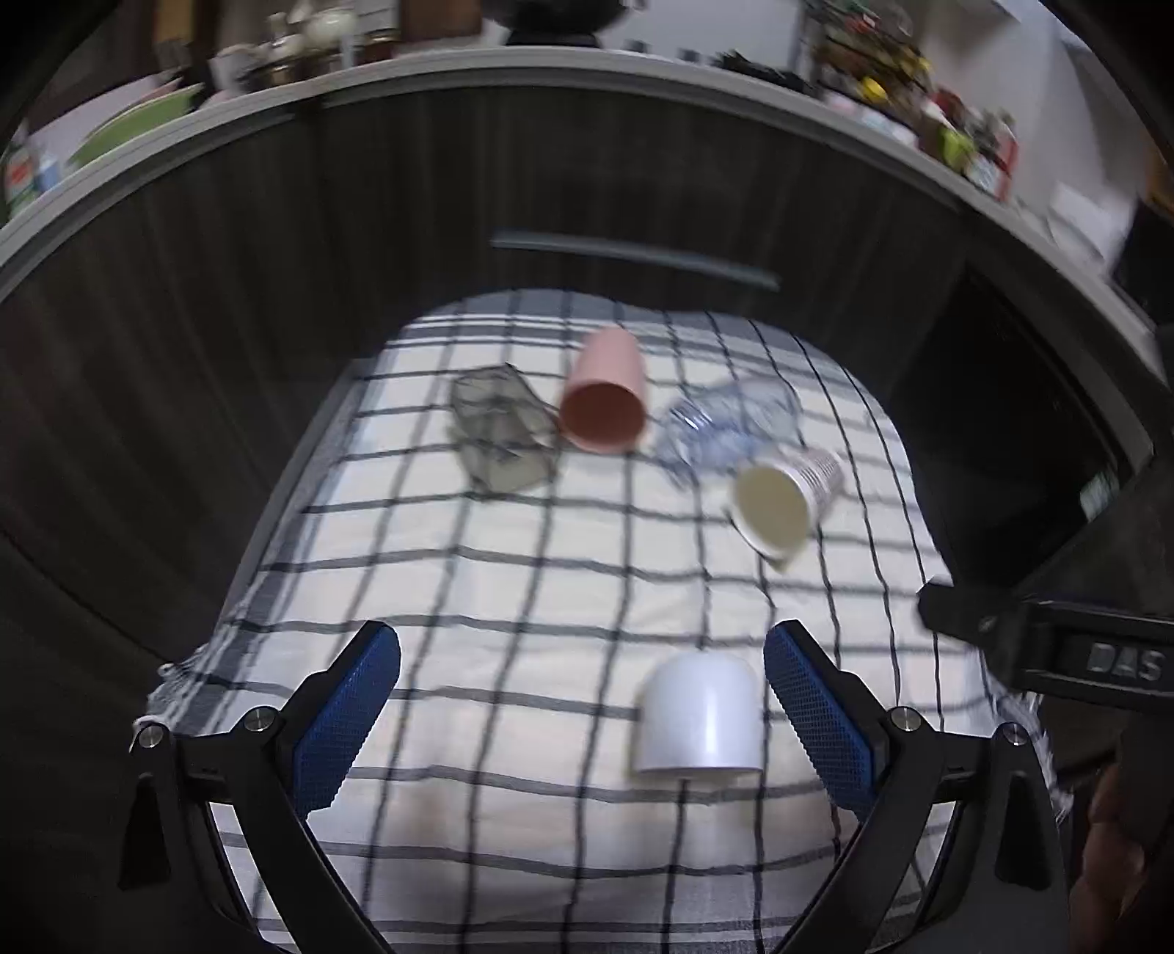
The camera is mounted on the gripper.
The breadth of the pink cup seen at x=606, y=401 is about six centimetres.
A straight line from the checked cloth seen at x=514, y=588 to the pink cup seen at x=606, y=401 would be seventeen centimetres long.
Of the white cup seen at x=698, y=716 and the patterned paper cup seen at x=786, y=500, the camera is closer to the white cup.
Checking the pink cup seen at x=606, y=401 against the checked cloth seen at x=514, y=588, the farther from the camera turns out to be the pink cup.
